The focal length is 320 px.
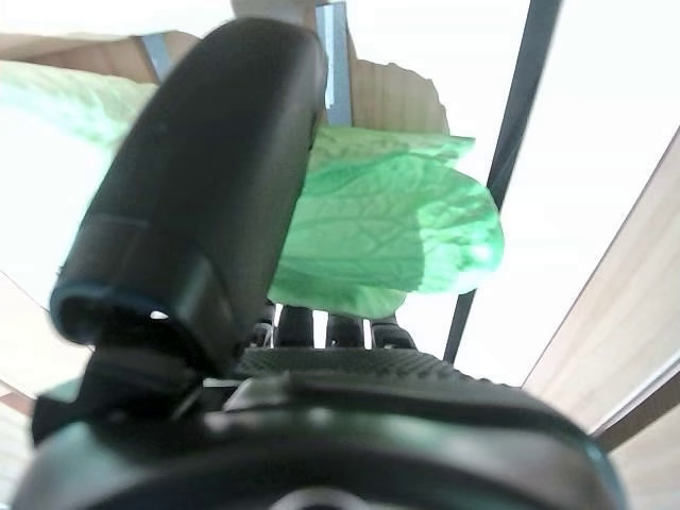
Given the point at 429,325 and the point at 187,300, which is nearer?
the point at 187,300

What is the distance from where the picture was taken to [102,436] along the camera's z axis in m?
0.047

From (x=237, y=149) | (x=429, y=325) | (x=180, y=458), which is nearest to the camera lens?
(x=180, y=458)

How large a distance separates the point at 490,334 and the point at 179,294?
0.819 feet

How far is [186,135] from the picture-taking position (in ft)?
0.205

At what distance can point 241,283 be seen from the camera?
5.9 cm

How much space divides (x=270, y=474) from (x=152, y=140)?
0.195 ft

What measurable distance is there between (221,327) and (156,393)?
0.014 metres

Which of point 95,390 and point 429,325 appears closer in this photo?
point 95,390

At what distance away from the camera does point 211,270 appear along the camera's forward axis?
0.179ft

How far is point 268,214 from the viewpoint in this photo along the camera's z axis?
0.217ft

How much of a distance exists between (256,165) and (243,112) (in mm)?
13

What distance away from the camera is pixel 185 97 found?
0.067m

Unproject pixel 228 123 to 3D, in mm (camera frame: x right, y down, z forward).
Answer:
(-17, -27, 66)

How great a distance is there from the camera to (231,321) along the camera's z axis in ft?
0.189

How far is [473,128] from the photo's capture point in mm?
147

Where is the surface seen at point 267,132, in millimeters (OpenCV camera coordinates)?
(-9, -27, 68)
